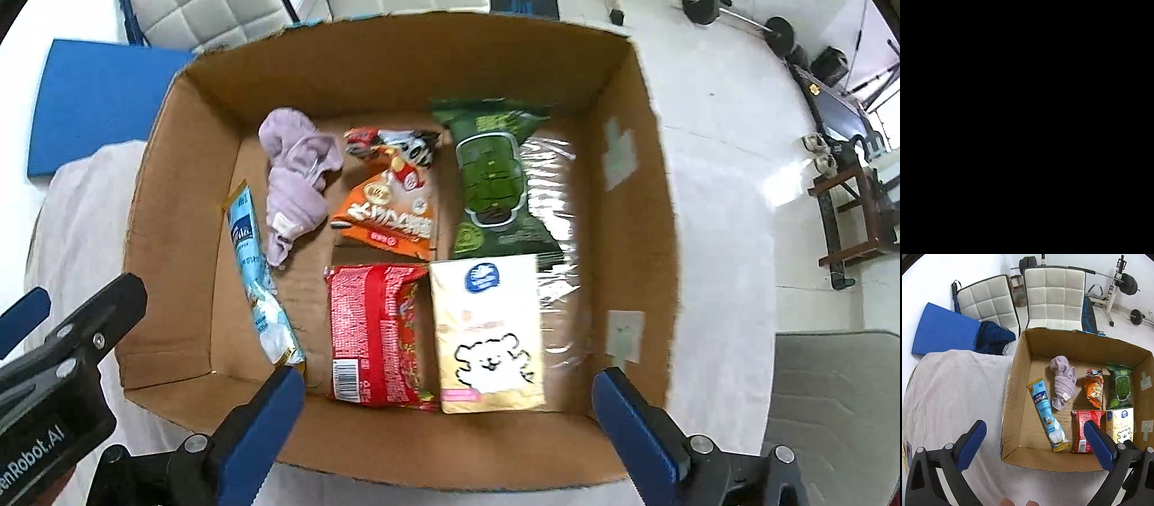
Question: Tell me how far into the scene the long blue packet located at (1047, 415) sits, measured from the camera.
A. 9.6 in
B. 5.2 in
C. 17.8 in
Answer: A

Question: For my depth test, please say which of the orange snack bag located at (1094, 389) and pixel (1004, 405) is the farther object.
A. pixel (1004, 405)
B. the orange snack bag located at (1094, 389)
Answer: B

Question: Work out whether the blue mat located at (944, 331) or the cream tissue pack located at (1119, 423) is the more distant one.
A. the cream tissue pack
B. the blue mat
Answer: B

